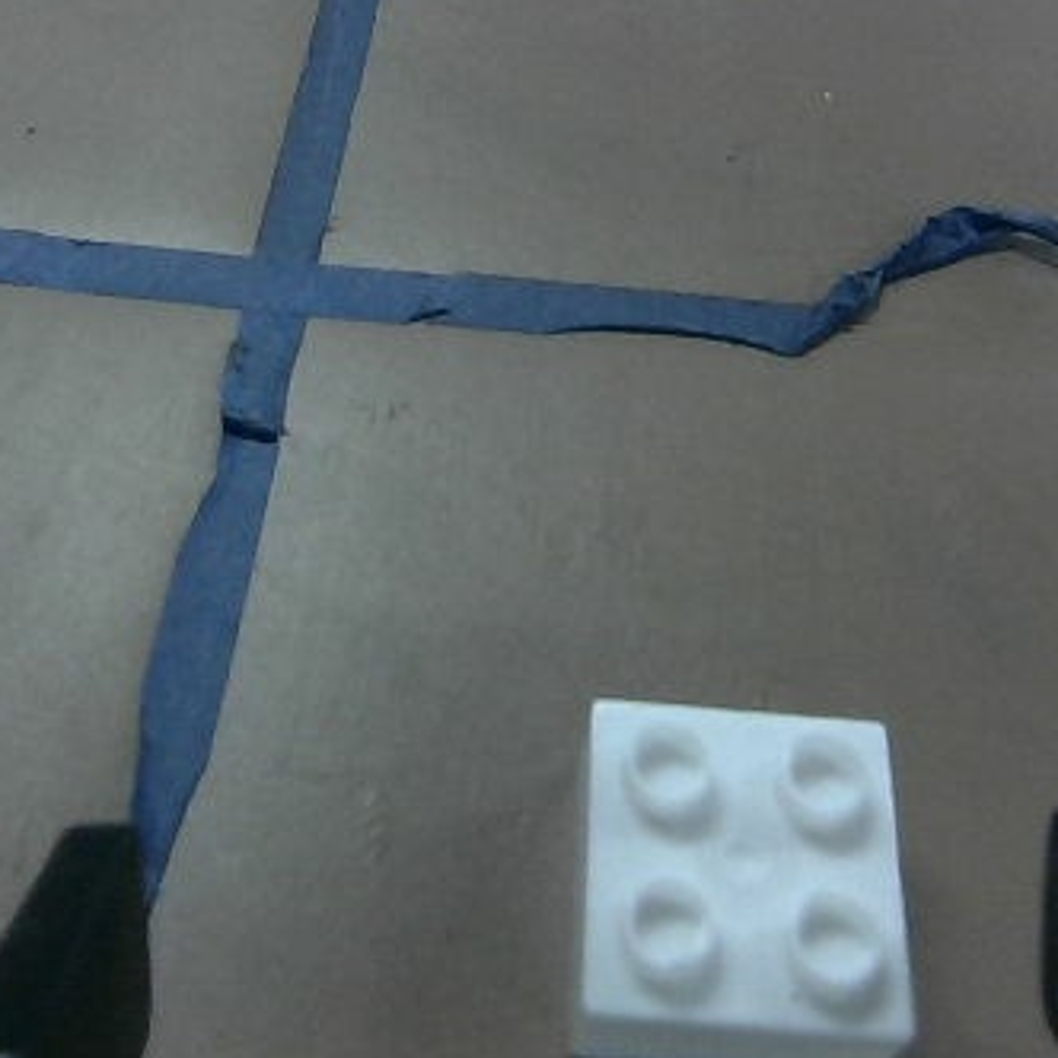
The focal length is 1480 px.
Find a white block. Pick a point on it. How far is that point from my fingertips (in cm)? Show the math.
Where the fingertips would meet: pixel (587, 855), depth ≈ 16.0 cm
White block: pixel (744, 887), depth ≈ 14.8 cm
Forward = object depth - fingertip depth = 14.8 - 16.0 = -1.2 cm
Right of the fingertips ≈ 1.5 cm
Down from the fingertips ≈ -0.1 cm
Straight-line distance = sqrt(forward^2 + right^2 + down^2) = sqrt((-1.2)^2 + 1.5^2 + (-0.1)^2) = 1.9 cm
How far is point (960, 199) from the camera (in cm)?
23.4
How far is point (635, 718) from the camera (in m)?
0.158
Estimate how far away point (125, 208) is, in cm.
23.0
